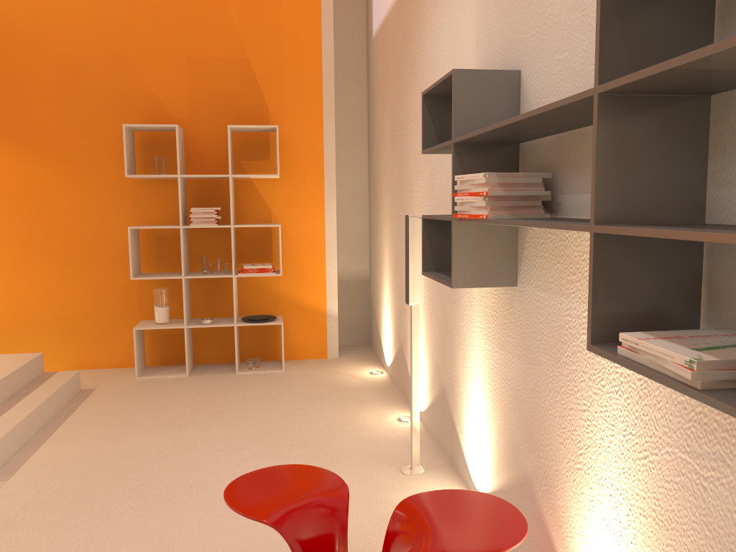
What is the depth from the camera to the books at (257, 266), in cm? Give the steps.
Edges: (242, 266), (272, 265)
Real size across the view ≈ 24.4 cm
Size in the image = √((272 − 242)² + (266 − 265)²) = 30 px
Focal length ≈ 640 px
Distance = focal length × real size ÷ size in the image = 640 × 24.4 ÷ 30 = 520.5 cm
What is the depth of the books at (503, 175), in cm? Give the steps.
Edges: (454, 176), (551, 177)
Real size across the view ≈ 31.9 cm
Size in the image = √((551 − 454)² + (177 − 176)²) = 97 px
Distance = focal length × real size ÷ size in the image = 640 × 31.9 ÷ 97 = 210.5 cm
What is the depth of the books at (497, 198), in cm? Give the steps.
Edges: (454, 198), (551, 197)
Real size across the view ≈ 31.9 cm
Size in the image = √((551 − 454)² + (198 − 197)²) = 97 px
Distance = focal length × real size ÷ size in the image = 640 × 31.9 ÷ 97 = 210.5 cm
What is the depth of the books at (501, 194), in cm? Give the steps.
Edges: (453, 194), (551, 193)
Real size across the view ≈ 32.3 cm
Size in the image = √((551 − 453)² + (194 − 193)²) = 98 px
Distance = focal length × real size ÷ size in the image = 640 × 32.3 ÷ 98 = 210.9 cm
